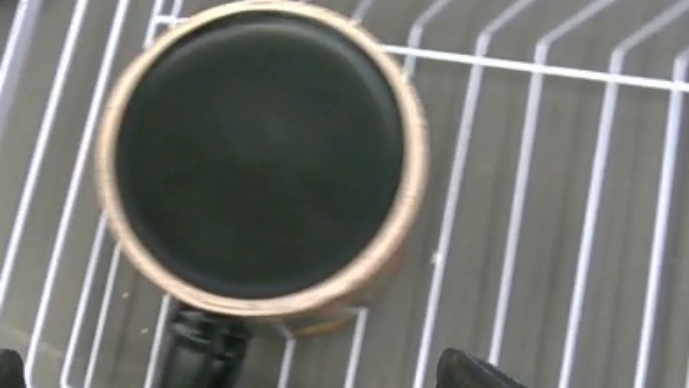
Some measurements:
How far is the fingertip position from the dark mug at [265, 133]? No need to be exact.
9 cm
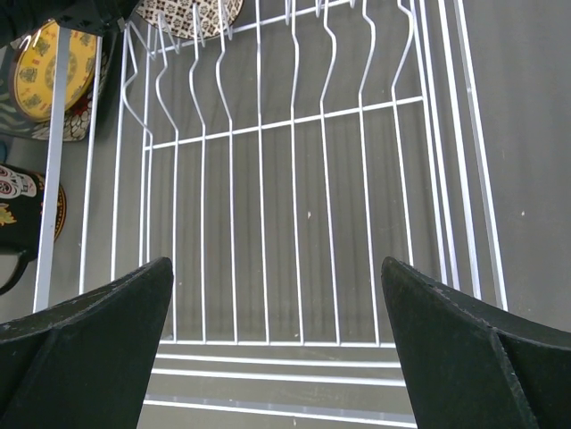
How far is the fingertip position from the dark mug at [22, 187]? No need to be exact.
37 cm
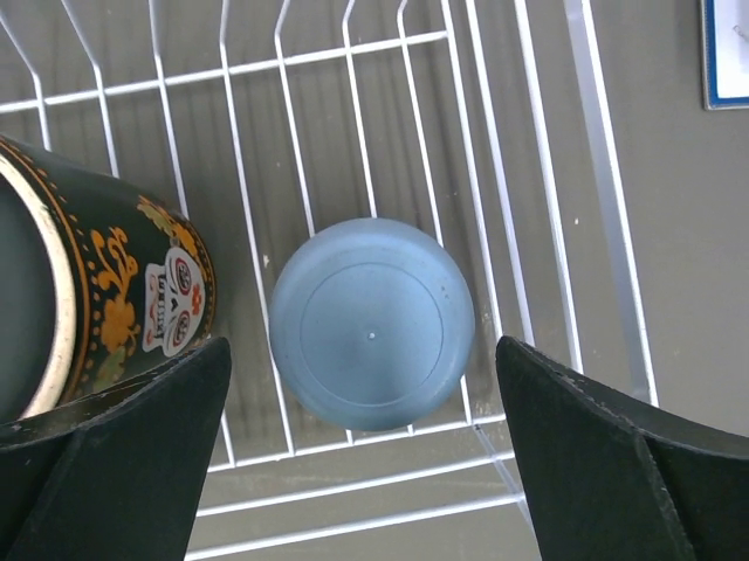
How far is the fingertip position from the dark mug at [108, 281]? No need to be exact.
8 cm
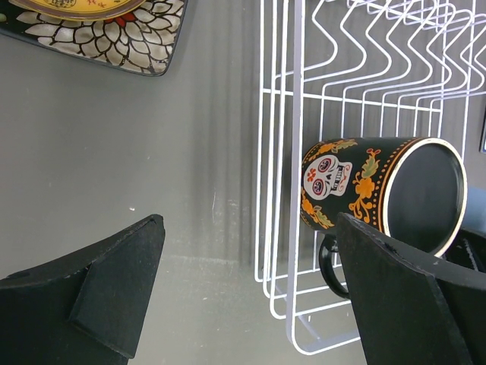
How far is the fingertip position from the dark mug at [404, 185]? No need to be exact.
14 cm
